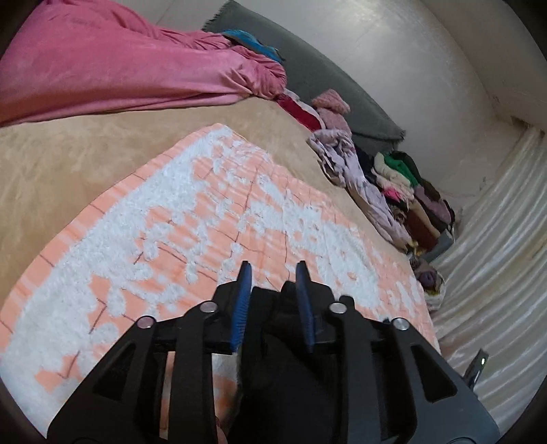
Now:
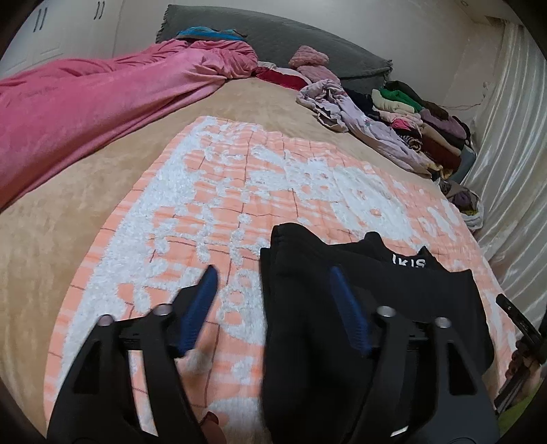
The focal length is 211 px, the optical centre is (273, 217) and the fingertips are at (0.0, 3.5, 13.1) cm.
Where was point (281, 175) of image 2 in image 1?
[279, 214]
